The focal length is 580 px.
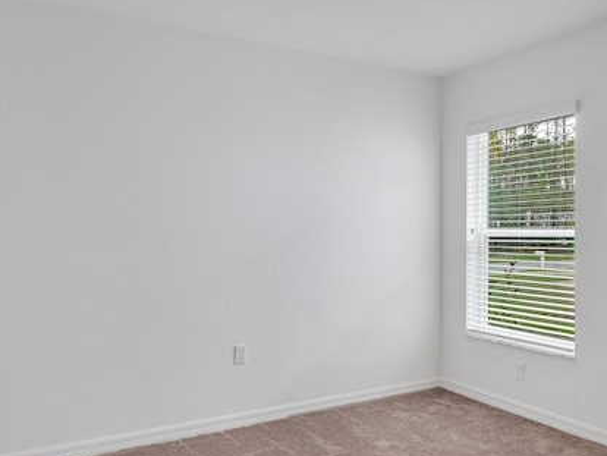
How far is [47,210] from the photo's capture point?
3105mm

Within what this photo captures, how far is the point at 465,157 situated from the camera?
4.26 meters

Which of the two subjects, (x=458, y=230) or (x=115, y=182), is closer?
(x=115, y=182)

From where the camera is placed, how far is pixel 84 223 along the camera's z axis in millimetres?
3189

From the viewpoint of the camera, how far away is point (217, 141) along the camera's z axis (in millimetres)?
3573

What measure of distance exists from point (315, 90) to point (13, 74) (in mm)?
1796

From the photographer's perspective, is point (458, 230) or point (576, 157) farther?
point (458, 230)

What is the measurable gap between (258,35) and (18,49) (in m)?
1.32

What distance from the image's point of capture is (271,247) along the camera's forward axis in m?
3.76

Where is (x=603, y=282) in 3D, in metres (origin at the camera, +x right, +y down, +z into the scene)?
(1.71, 0.31, 3.25)

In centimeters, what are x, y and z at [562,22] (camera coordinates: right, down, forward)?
(148, -117, 330)

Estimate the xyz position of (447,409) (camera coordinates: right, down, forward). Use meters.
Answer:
(0.98, 1.23, 3.87)

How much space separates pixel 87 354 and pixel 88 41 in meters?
1.69

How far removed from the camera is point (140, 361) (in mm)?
3328

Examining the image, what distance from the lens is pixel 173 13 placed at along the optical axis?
325 cm

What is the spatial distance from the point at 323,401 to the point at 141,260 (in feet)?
5.12

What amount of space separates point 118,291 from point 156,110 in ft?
3.43

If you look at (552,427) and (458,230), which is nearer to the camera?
(552,427)

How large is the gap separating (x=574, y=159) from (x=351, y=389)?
82.9 inches

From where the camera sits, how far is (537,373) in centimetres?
364

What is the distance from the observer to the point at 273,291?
376 centimetres
